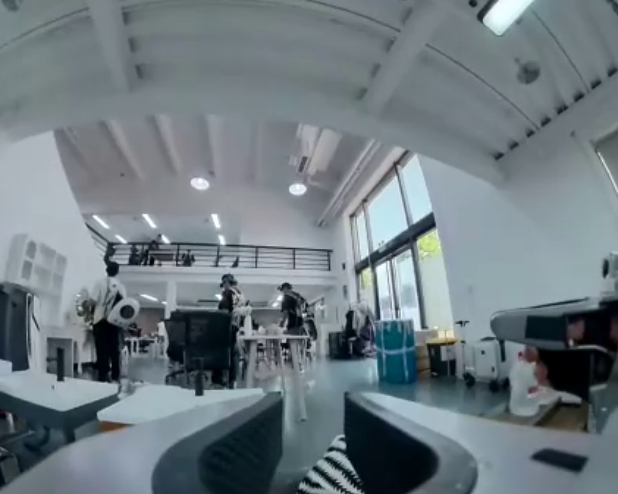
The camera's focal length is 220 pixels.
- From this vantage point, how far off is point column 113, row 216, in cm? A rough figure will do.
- 579 centimetres
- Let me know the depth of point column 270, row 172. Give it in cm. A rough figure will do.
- 672 centimetres
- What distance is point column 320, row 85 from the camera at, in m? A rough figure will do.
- 1.69 metres
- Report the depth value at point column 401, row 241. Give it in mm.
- 4713 millimetres
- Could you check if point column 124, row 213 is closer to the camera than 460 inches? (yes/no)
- yes
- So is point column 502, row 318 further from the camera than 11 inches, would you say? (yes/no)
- no
